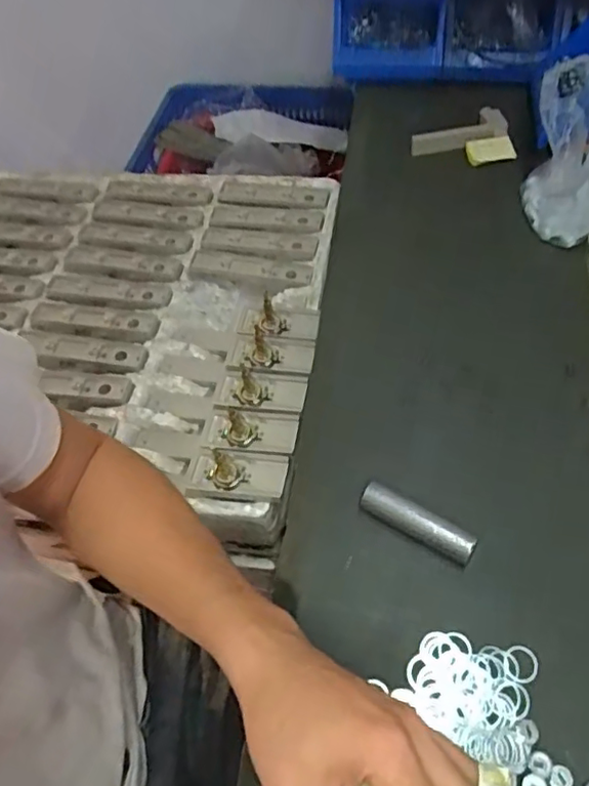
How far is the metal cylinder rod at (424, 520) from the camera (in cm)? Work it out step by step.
Edges: (362, 492), (472, 555)
True span ≈ 9.8 cm
Span in the image = √((472 - 362)² + (555 - 492)²) = 127 px
Focal length ≈ 590 px
Depth = focal length · true span / span in the image = 590 · 9.8 / 127 = 45.5 cm
